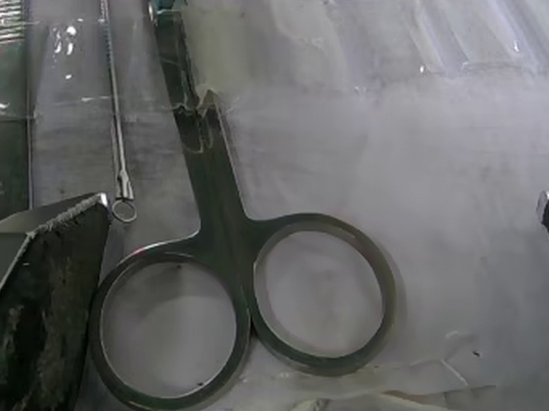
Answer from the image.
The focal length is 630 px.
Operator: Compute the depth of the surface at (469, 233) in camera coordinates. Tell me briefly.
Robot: In this image, the depth of the surface at (469, 233) is roughly 10.3 cm.
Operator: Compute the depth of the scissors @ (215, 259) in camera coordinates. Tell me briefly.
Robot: In this image, the depth of the scissors @ (215, 259) is roughly 10.0 cm.
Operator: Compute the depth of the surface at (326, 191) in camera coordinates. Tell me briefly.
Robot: In this image, the depth of the surface at (326, 191) is roughly 10.9 cm.
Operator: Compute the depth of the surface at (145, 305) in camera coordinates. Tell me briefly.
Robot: In this image, the depth of the surface at (145, 305) is roughly 9.5 cm.
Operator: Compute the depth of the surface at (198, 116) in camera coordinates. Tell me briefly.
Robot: In this image, the depth of the surface at (198, 116) is roughly 11.6 cm.
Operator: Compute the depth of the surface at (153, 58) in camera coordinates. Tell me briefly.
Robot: In this image, the depth of the surface at (153, 58) is roughly 12.5 cm.
